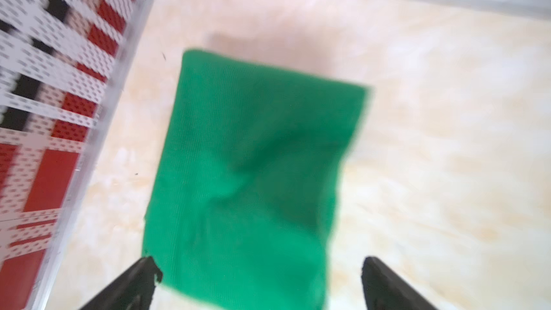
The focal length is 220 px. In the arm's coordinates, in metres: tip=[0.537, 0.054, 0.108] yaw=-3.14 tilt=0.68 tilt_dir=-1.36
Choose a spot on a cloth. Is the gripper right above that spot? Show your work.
Cloth: pixel (245, 172)
Going straight down, the gripper lands at: (267, 247)
Offset right in the image ≈ -0.015 m
Offset up in the image ≈ 0.044 m
Image right, in the arm's axes = (cos(yaw), sin(yaw)) = (cos(-3.14), sin(-3.14)) = (-1.000, -0.002)
Image up, in the arm's axes = (-sin(yaw), cos(yaw)) = (0.002, -1.000)
Move = offset right · image right + offset up · image up = -0.015 · (-1.000, -0.002) + 0.044 · (0.002, -1.000) = (0.015, -0.044) m
New position = tip + move = (0.537, 0.054) + (0.015, -0.044) = (0.552, 0.010) m
Length of the move = √(0.015² + (-0.044)²) = 0.046 m
Lined up (within 0.02 m)? 0.046 ≥ 0.02, so no
